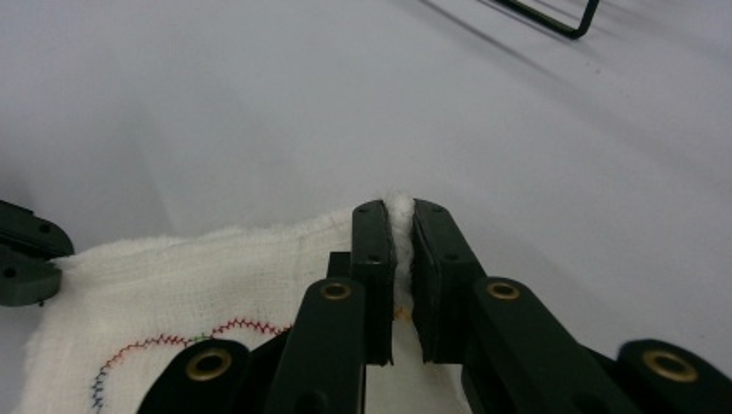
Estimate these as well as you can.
what is the distance from camera to the point at (82, 106) minus the distance to the point at (25, 287)

9.8 centimetres.

Estimate how far the cloth near (197, 285) lies from the point at (451, 385) in the physical scene.

7.0 centimetres.

What's the depth of the cloth near (197, 285) in this frame?

10.0 centimetres.

please estimate depth for the point at (727, 164)

13.4 centimetres.

Can you tell how far the point at (213, 330) is from the camera?

9.8 centimetres.

